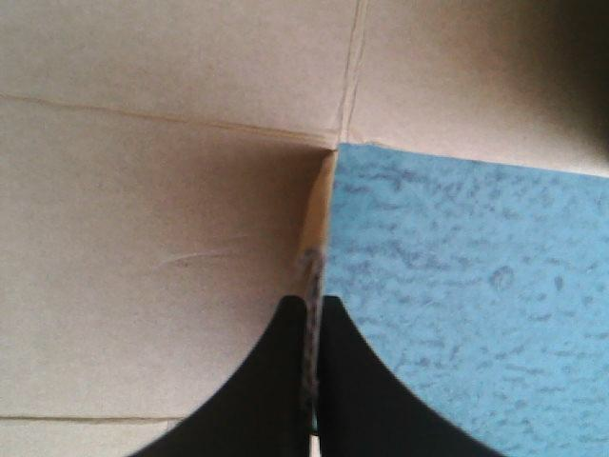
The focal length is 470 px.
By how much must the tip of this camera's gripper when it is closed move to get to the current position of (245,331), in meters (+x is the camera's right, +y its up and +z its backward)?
(-0.020, -0.008, -0.029)

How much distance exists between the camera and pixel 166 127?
0.128m

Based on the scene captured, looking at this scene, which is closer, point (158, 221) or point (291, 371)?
point (291, 371)

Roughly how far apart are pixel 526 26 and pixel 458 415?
0.452 ft

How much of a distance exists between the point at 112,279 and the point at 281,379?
7.7 centimetres

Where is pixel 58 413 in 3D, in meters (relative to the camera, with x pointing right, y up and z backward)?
(-0.075, -0.064, -0.146)

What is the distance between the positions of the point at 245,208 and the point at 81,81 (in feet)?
0.178

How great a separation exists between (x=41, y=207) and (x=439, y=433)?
0.113 m

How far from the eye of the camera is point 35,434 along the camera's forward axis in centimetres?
14.6

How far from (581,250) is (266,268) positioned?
0.363 feet

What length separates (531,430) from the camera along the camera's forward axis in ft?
0.620

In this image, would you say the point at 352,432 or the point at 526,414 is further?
the point at 526,414

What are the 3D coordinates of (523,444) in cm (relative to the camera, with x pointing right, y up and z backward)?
(8.8, -9.5, -19.0)

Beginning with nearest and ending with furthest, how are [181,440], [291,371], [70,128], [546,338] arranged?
[181,440]
[291,371]
[70,128]
[546,338]

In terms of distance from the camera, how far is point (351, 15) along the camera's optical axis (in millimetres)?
130

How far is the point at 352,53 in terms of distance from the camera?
0.437 feet

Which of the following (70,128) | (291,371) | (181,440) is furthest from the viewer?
(70,128)

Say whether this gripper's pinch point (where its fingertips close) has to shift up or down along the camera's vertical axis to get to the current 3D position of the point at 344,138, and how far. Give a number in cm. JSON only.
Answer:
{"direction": "up", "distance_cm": 5.2}

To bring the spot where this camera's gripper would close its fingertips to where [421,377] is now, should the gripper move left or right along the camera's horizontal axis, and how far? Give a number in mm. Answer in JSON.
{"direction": "right", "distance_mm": 41}

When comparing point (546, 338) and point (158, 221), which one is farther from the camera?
point (546, 338)

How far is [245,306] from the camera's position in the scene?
5.85 inches

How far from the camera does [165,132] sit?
128 mm

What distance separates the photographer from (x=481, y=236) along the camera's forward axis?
15.7cm

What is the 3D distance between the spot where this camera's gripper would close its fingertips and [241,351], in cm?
4.1

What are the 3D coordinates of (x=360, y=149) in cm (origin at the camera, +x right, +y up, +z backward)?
(1.7, 1.7, -14.1)

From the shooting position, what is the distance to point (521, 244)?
6.33 inches
